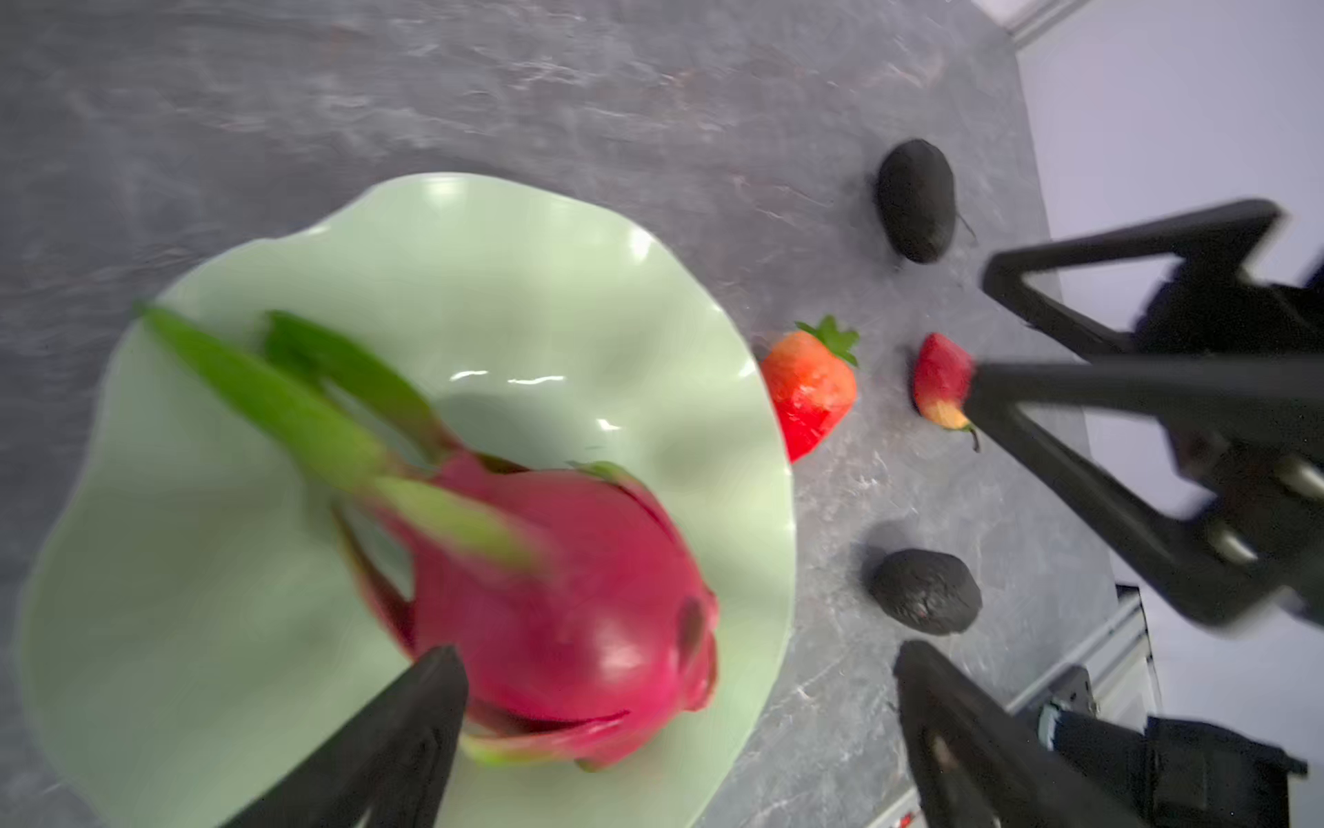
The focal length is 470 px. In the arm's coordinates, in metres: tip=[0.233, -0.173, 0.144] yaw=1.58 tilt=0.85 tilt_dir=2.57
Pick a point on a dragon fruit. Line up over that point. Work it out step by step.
Dragon fruit: at (558, 582)
Spot straight below the gripper: (586, 635)
Offset right in the image ≈ -0.008 m
Offset up in the image ≈ 0.013 m
Image right, in the arm's axes = (cos(yaw), sin(yaw)) = (cos(1.58), sin(1.58)) = (-0.009, 1.000)
Image up, in the arm's axes = (-sin(yaw), cos(yaw)) = (-1.000, -0.009)
Move = offset right × image right + offset up × image up = -0.008 × (-0.009, 1.000) + 0.013 × (-1.000, -0.009) = (-0.013, -0.008) m
Goal = tip + move = (0.233, -0.173) + (-0.013, -0.008) = (0.220, -0.181) m
Distance to move = √((-0.013)² + (-0.008)²) = 0.015 m
Already lined up (within 0.02 m)? 0.015 < 0.02, so yes
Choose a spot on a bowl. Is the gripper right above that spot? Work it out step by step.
Bowl: at (485, 257)
Spot straight below the gripper: (586, 635)
Offset right in the image ≈ -0.027 m
Offset up in the image ≈ 0.115 m
Image right, in the arm's axes = (cos(yaw), sin(yaw)) = (cos(1.58), sin(1.58)) = (-0.009, 1.000)
Image up, in the arm's axes = (-sin(yaw), cos(yaw)) = (-1.000, -0.009)
Move = offset right × image right + offset up × image up = -0.027 × (-0.009, 1.000) + 0.115 × (-1.000, -0.009) = (-0.115, -0.028) m
Goal = tip + move = (0.233, -0.173) + (-0.115, -0.028) = (0.118, -0.201) m
Distance to move = √((-0.115)² + (-0.028)²) = 0.118 m
Lined up (within 0.02 m)? 0.118 ≥ 0.02, so no
